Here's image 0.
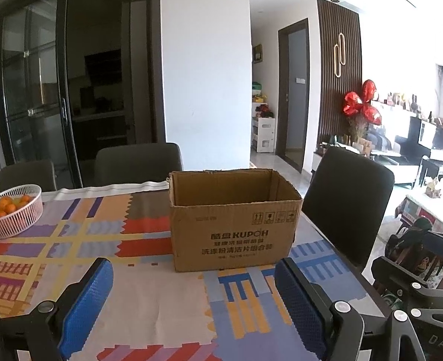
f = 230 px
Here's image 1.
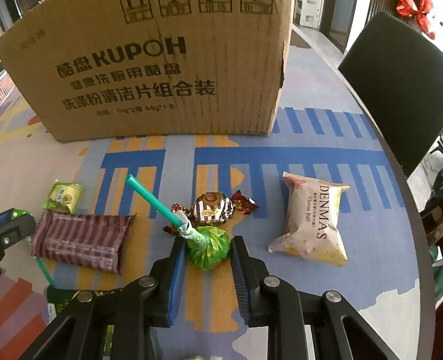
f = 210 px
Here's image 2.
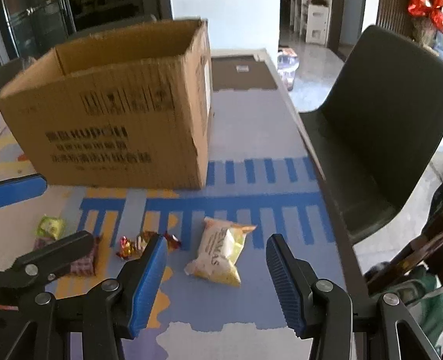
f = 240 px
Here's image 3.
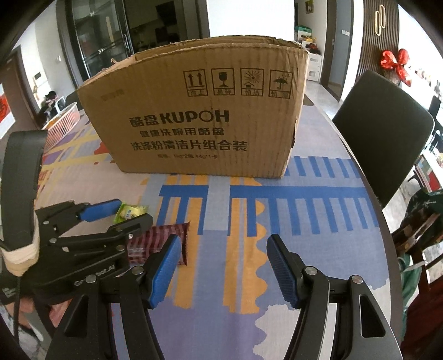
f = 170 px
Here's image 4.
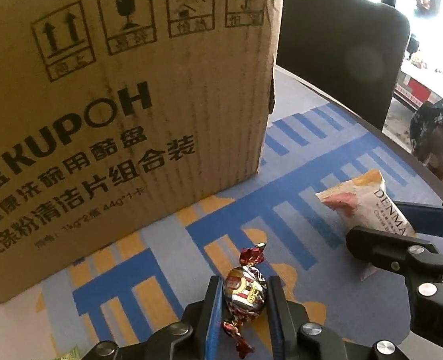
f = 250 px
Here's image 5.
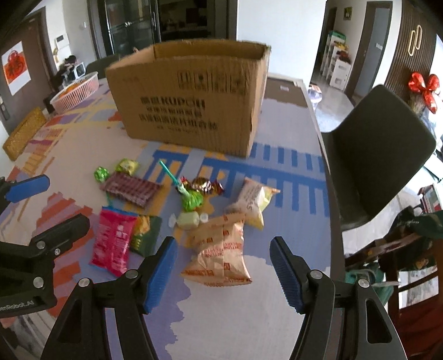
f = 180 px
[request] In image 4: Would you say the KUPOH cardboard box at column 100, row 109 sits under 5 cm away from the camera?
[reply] No.
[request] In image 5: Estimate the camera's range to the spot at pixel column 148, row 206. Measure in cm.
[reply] 21.6
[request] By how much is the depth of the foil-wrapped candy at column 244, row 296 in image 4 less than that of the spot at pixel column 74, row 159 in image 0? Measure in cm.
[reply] 138.9
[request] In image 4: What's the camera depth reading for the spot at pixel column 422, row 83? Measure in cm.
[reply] 118.8
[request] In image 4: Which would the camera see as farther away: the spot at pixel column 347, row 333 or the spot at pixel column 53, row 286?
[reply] spot at pixel column 53, row 286
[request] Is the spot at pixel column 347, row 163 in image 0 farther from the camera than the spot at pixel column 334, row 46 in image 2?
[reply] No.
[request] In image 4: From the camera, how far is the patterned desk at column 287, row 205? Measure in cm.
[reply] 15.4
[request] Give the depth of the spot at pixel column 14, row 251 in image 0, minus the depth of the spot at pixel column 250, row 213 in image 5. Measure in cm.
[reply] 19.8
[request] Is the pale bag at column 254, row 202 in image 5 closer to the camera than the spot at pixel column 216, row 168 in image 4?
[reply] No.
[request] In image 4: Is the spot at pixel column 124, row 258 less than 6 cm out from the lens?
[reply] No.
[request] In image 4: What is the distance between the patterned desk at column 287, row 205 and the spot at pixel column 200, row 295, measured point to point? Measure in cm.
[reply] 7.9
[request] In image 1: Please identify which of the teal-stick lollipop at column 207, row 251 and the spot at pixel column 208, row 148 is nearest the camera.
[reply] teal-stick lollipop at column 207, row 251
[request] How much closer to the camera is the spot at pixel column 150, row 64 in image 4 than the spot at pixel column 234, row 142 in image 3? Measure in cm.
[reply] 7.9
